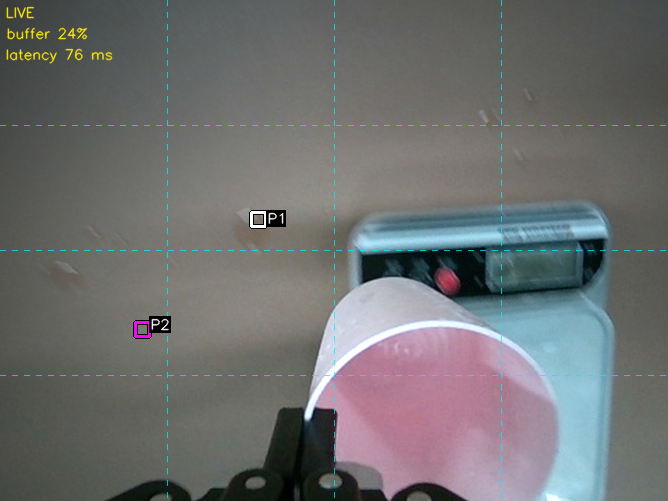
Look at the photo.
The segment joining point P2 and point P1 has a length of 0.092 metres.
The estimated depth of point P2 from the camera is 0.310 metres.
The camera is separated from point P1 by 0.300 metres.
